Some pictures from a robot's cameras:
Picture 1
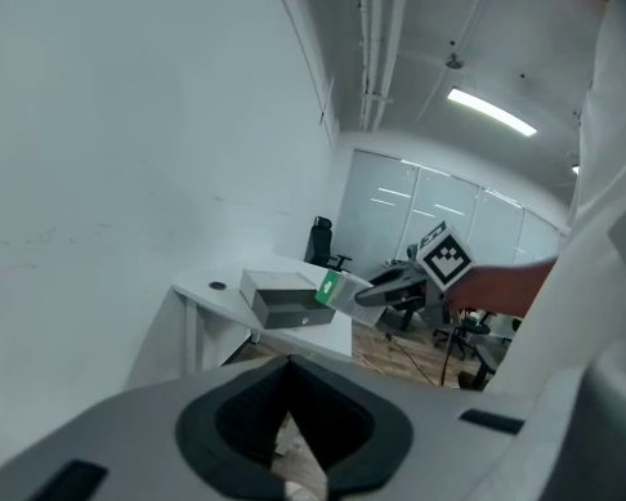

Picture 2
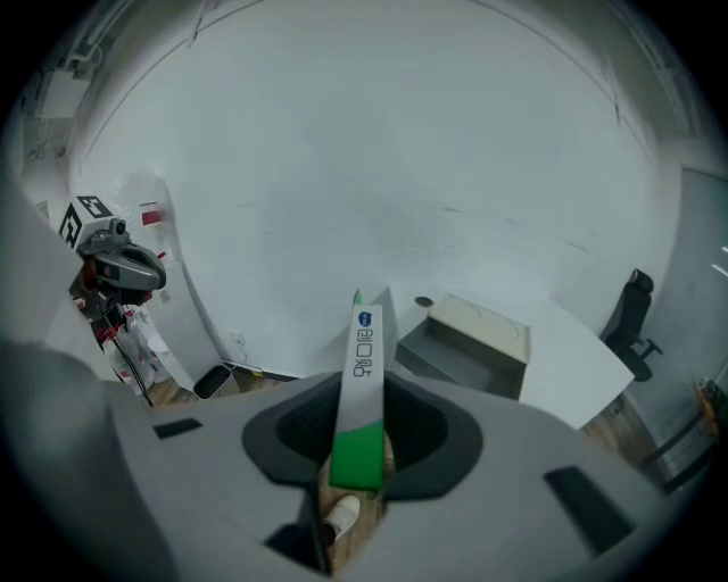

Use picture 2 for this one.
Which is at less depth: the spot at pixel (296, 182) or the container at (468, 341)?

container at (468, 341)

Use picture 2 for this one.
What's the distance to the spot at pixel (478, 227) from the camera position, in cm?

51.1

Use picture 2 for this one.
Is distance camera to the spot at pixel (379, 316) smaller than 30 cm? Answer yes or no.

Yes

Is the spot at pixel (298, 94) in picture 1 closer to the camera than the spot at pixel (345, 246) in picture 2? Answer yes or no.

No

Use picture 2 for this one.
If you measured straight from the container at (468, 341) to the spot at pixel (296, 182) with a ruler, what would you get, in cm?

62.4

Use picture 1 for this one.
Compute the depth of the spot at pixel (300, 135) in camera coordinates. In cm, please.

123.7

